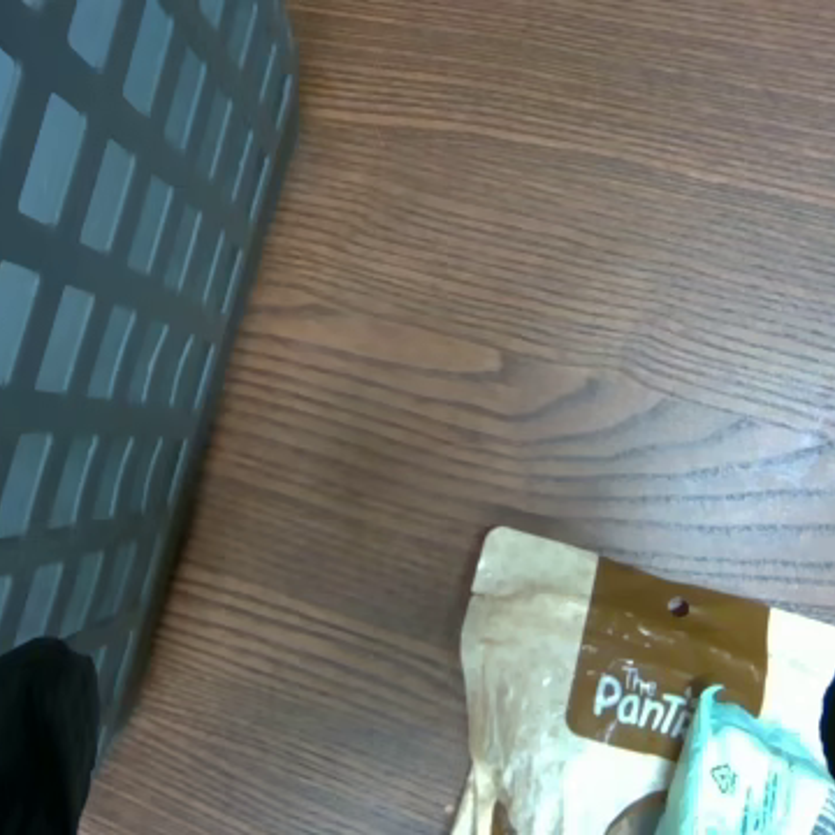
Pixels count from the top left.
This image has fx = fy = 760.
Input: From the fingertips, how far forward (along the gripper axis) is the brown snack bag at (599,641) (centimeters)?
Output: 13.8
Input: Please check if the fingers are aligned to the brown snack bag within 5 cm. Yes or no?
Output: No
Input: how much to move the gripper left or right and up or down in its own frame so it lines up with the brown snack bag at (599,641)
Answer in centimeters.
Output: right 5.4, then down 11.8
